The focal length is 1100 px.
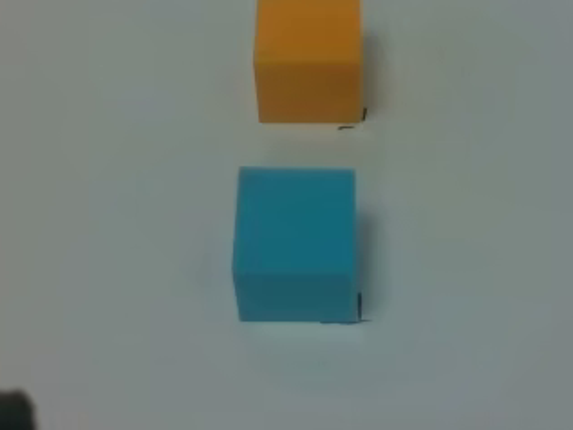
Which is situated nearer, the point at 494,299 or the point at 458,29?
the point at 494,299

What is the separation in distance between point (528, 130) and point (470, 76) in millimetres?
35

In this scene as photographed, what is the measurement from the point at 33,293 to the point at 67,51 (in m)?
0.11

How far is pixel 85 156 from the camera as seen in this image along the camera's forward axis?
0.44m

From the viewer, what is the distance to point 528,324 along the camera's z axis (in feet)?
1.29

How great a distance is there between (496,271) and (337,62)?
3.85 inches

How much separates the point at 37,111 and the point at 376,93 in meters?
0.14

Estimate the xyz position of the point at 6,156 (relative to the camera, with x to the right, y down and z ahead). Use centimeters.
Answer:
(-11.1, -2.3, 44.0)

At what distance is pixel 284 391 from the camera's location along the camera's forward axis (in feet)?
1.26

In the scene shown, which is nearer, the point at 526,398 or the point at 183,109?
the point at 526,398

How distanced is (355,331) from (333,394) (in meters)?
0.03

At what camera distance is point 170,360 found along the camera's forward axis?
1.288ft

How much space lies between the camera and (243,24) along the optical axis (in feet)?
1.55

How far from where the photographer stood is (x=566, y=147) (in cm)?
43.4

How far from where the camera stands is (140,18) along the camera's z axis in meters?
0.48

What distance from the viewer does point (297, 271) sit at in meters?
0.36

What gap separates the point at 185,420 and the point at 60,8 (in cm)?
19.9

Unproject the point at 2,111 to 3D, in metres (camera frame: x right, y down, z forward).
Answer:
(-0.115, -0.042, 0.452)

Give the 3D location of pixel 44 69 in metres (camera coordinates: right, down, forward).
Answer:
(-0.101, -0.061, 0.462)

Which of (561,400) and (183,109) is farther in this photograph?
(183,109)

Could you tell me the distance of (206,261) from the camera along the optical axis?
1.354ft
